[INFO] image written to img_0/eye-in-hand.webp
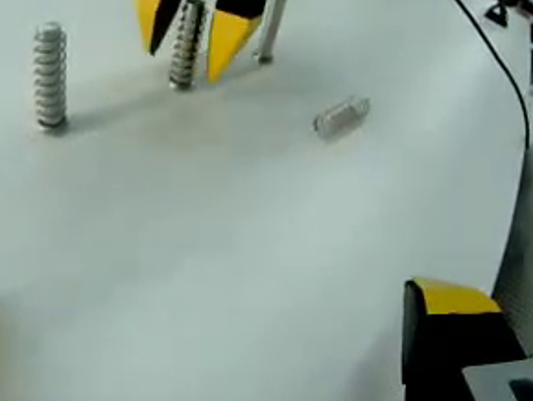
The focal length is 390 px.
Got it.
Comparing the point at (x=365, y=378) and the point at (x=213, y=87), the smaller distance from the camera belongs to the point at (x=365, y=378).
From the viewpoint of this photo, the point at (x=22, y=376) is 10.5 cm away.
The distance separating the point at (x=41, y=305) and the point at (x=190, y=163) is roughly 10.4 cm.
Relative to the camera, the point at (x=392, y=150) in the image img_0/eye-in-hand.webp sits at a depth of 26.0 cm.
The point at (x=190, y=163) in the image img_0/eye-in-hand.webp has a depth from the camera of 19.7 cm.
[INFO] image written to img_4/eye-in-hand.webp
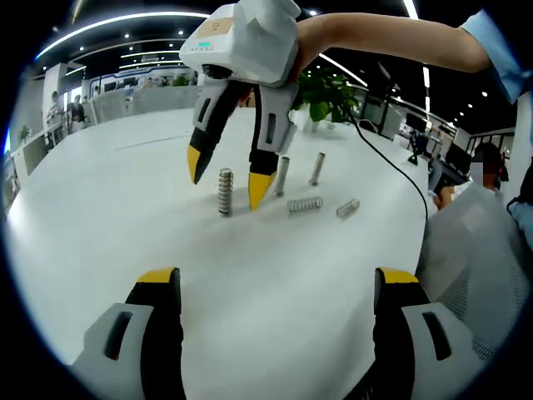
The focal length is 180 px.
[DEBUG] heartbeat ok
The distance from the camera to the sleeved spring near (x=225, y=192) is 19.0 cm.
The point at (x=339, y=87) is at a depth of 55.2 cm.
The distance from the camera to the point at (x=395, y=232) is 23.6 cm.
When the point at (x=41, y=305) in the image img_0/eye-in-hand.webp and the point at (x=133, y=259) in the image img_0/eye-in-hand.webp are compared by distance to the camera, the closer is the point at (x=41, y=305) in the image img_0/eye-in-hand.webp.
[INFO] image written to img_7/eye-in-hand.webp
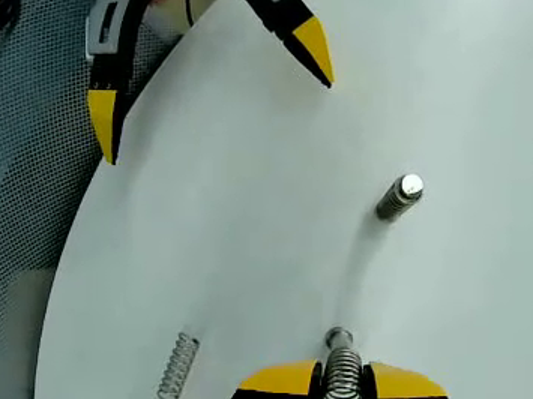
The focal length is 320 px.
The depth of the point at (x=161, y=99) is 25.1 cm.
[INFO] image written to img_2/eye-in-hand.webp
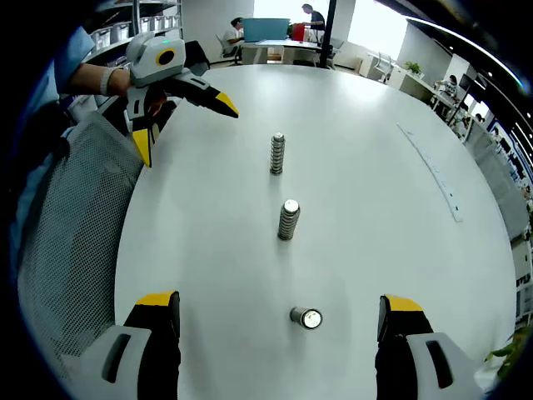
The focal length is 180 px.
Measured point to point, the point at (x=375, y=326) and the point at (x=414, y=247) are 12.2 cm apart.
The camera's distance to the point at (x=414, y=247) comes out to 18.5 cm.
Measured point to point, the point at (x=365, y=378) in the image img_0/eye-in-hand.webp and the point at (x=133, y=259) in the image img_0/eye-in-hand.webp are 10.7 cm apart.
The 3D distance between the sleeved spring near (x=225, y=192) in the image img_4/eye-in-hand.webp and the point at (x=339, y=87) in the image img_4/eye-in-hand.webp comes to 62.9 cm.
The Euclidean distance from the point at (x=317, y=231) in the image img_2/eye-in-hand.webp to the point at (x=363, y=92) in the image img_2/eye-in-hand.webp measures 56.0 cm.
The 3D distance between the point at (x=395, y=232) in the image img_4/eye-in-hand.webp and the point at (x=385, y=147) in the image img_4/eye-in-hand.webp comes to 89.4 cm.
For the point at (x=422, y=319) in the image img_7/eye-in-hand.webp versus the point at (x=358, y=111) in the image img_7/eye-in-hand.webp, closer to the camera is the point at (x=422, y=319) in the image img_7/eye-in-hand.webp.
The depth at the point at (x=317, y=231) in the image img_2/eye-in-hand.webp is 19.4 cm.
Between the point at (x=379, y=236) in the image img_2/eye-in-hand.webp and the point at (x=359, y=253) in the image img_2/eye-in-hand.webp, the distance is 4.0 cm.
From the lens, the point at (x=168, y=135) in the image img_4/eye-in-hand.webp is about 43.9 cm away.
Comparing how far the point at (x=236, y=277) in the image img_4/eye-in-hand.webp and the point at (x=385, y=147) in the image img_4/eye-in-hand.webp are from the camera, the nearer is the point at (x=236, y=277) in the image img_4/eye-in-hand.webp.
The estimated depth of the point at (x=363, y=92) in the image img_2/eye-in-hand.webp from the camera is 44.6 cm.
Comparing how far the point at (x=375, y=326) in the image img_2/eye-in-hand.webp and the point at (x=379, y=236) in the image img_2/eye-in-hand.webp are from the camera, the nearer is the point at (x=375, y=326) in the image img_2/eye-in-hand.webp.
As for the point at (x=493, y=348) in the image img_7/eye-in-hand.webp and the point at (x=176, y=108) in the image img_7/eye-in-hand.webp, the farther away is the point at (x=176, y=108) in the image img_7/eye-in-hand.webp.
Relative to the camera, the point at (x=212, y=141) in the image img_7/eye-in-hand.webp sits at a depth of 23.3 cm.
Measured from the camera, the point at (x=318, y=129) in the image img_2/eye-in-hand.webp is 29.5 cm away.
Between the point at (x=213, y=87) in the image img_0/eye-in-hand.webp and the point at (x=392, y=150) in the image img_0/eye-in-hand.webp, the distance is 13.0 cm.
